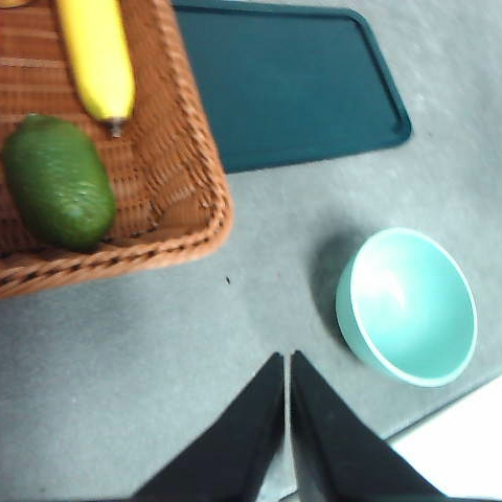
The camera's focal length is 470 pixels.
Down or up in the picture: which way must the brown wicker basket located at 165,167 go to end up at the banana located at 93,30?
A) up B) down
A
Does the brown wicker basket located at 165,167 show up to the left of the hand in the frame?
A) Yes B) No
A
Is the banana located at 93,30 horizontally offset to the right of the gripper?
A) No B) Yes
A
